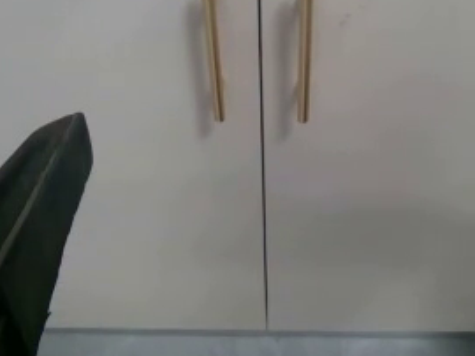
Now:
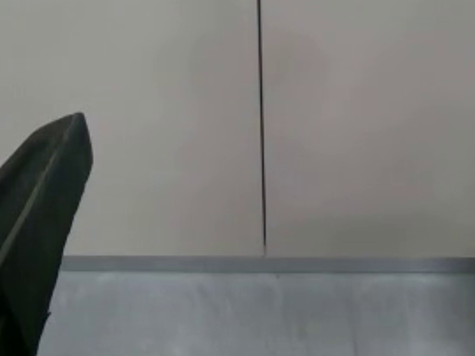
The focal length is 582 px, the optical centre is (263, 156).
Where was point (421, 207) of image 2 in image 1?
[398, 295]
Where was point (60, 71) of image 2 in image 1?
[101, 203]
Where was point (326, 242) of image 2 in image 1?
[318, 320]
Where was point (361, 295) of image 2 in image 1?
out of view
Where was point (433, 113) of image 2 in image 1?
[406, 231]
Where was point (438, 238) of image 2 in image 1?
[414, 318]
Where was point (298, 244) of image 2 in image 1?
[294, 321]
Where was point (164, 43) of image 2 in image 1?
[186, 185]
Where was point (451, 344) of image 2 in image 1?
out of view
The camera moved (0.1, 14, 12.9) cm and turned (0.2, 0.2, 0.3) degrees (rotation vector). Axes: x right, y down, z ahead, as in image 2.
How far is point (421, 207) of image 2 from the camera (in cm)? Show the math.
In image 1: (398, 295)
Lens distortion: small
Corrected for the turn = (398, 295) rotated by (-0.2, -0.2, -0.3) degrees = (397, 296)
Disparity in y = 296 - 207 = 89 px
Pixels from centre = 296 - 156 = 140 px
Depth = (focal length * move down - pixels from centre * move ahead) / disparity = (582 * 14 - 140 * 12.9) / 89 = (8148 - 1806) / 89 = 6342 / 89 = 71.3 cm
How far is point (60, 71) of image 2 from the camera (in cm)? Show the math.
In image 1: (101, 203)
Lens distortion: small
Corrected for the turn = (101, 203) rotated by (-0.2, -0.2, -0.3) degrees = (99, 206)
Disparity in y = 206 - 71 = 135 px
Pixels from centre = 206 - 156 = 50 px
Depth = (focal length * move down - pixels from centre * move ahead) / disparity = (582 * 14 - 50 * 12.9) / 135 = (8148 - 645) / 135 = 7503 / 135 = 55.6 cm
